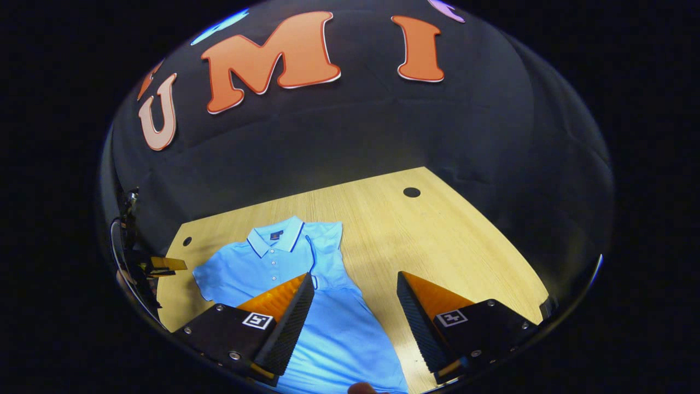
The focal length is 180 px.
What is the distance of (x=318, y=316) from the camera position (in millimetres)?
231

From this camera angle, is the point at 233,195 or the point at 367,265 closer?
the point at 367,265

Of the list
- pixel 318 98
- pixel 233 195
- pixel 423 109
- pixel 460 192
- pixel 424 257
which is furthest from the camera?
pixel 460 192

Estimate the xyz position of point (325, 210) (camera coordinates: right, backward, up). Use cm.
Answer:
(-7.0, -47.4, -2.6)

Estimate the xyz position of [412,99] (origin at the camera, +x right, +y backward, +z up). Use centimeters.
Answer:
(16.4, -38.3, 31.3)

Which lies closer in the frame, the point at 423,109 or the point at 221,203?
the point at 423,109

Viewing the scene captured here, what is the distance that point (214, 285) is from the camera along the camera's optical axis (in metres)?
0.273

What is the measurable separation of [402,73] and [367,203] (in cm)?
41.5

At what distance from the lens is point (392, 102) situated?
1.263 feet

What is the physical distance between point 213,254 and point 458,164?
2.872ft

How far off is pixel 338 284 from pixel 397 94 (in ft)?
1.665

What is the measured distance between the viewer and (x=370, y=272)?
0.302m

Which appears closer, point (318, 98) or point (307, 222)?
point (318, 98)

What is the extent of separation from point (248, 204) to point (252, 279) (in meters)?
0.334

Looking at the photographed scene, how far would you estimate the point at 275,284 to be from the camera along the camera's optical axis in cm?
29.0

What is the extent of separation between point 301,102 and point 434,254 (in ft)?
1.572

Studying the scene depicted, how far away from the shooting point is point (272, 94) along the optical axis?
30.6 cm

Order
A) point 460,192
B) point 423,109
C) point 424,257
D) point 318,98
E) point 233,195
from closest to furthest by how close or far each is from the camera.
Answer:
1. point 424,257
2. point 318,98
3. point 423,109
4. point 233,195
5. point 460,192

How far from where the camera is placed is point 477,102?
381mm

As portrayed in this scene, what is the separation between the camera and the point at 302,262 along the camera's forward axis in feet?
1.081

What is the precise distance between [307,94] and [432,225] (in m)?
0.450

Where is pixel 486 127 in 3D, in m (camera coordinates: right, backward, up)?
(0.478, -0.430, 0.299)

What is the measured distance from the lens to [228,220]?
484 millimetres
